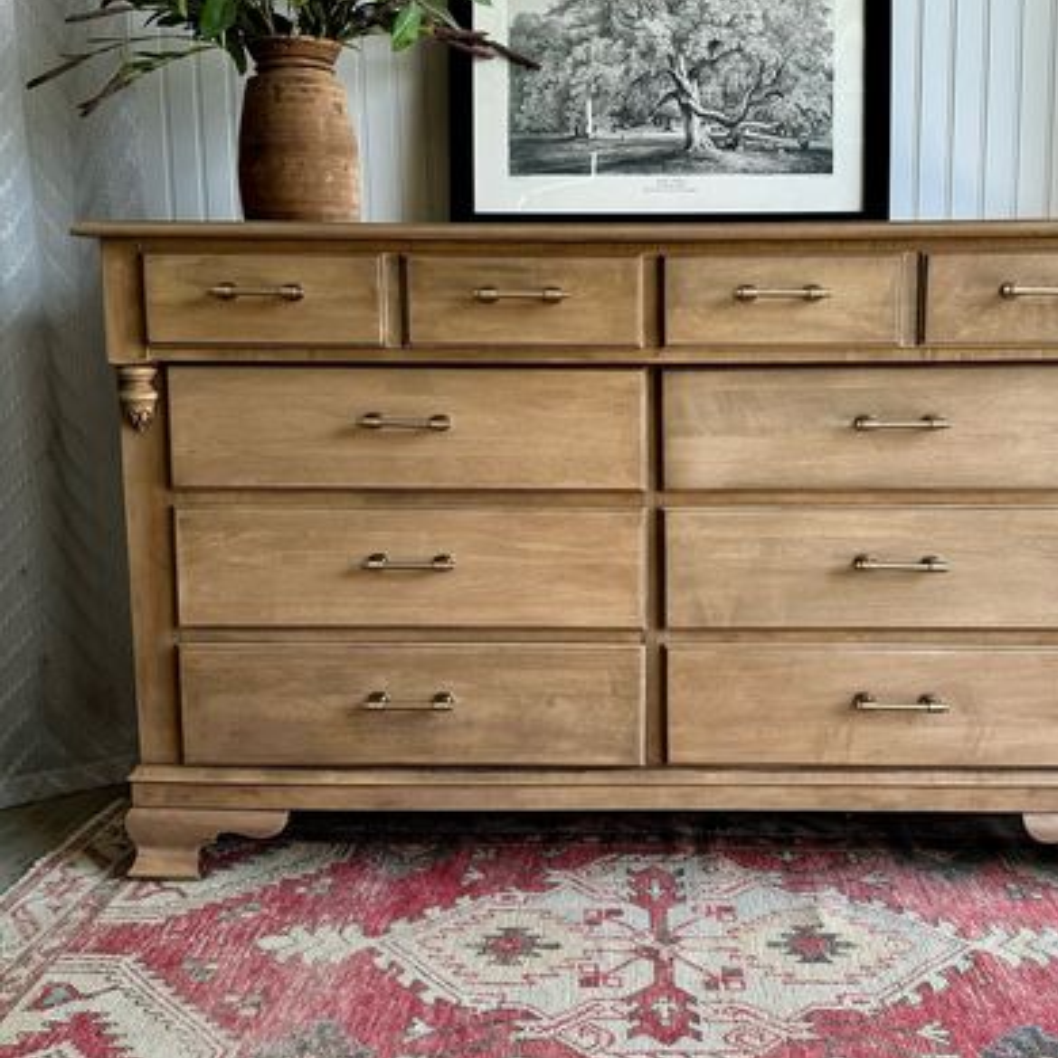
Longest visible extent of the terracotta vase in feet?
Approximately 0.8 ft.
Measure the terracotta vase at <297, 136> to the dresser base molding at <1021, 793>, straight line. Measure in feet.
That's roughly 4.3 ft.
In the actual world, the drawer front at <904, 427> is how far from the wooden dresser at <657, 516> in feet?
Straight line: 1.1 ft.
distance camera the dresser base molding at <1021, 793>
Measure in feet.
I'd say 6.3 ft.
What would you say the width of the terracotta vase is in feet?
Approximately 0.5 ft.
